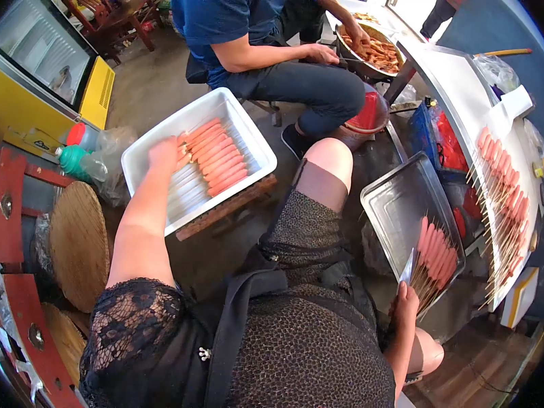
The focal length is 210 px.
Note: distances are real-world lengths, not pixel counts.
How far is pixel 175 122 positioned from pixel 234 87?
20.5 centimetres

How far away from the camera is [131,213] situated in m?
0.307

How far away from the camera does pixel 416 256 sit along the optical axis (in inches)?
21.69

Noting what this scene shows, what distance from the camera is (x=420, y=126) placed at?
2.507ft

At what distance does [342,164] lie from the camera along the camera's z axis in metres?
0.403

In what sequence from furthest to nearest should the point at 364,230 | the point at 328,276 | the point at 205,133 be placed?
1. the point at 364,230
2. the point at 205,133
3. the point at 328,276

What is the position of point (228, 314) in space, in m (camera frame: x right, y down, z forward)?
(-0.044, 0.114, 0.192)

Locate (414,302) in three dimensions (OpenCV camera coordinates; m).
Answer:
(0.350, 0.243, 0.382)

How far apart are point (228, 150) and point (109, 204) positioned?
682 mm

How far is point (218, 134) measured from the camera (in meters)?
0.558

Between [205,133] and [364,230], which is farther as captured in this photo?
[364,230]

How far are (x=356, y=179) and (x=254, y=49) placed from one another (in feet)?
2.259

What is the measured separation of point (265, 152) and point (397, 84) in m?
0.574

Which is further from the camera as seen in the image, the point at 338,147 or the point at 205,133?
the point at 205,133

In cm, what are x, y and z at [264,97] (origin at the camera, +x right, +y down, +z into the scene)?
(-2.0, -33.2, 59.0)

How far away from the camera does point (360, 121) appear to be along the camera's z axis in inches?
26.25

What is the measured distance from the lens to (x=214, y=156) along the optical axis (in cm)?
55.0

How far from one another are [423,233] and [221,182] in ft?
2.126

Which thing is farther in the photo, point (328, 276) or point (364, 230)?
point (364, 230)

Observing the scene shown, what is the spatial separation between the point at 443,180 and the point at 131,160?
54.26 inches

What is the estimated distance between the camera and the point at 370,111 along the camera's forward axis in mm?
650

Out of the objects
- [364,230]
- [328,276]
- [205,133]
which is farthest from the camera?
[364,230]

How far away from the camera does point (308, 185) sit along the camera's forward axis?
410mm
